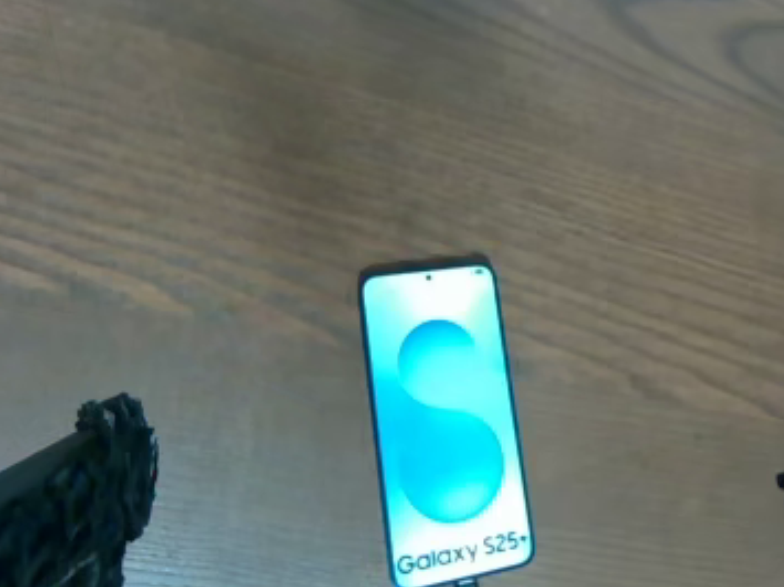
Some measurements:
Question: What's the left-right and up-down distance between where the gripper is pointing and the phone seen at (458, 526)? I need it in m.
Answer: left 0.006, then down 0.226

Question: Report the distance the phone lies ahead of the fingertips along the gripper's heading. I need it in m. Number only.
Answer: 0.183

